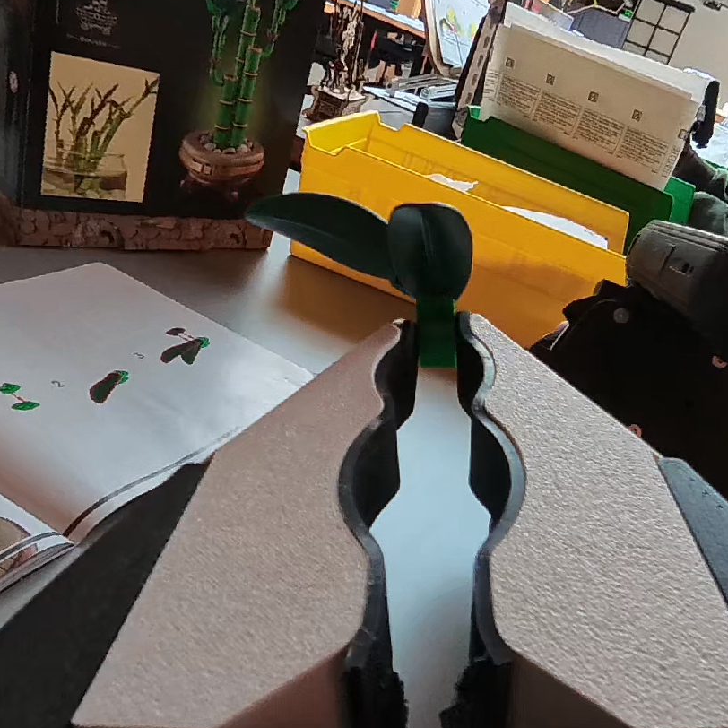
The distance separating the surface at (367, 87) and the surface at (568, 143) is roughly 72.5 cm.
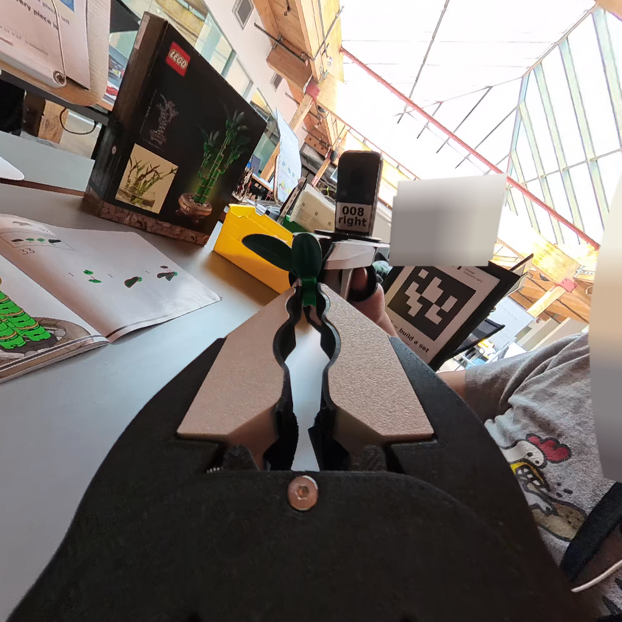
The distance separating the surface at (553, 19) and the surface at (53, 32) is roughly 664.2 cm.
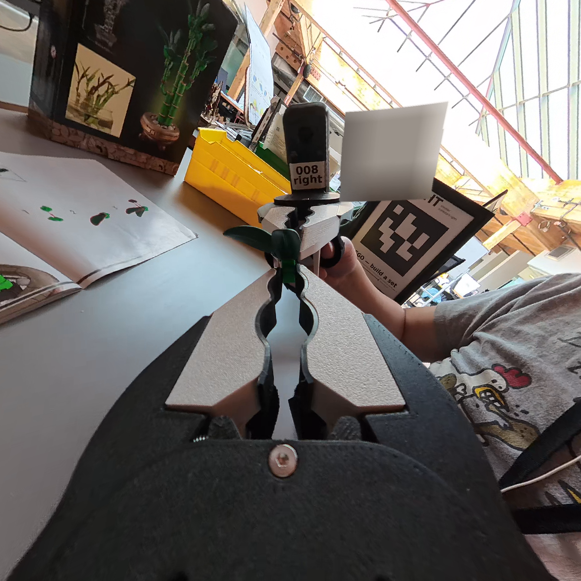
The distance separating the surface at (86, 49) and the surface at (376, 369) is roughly 45.2 cm.
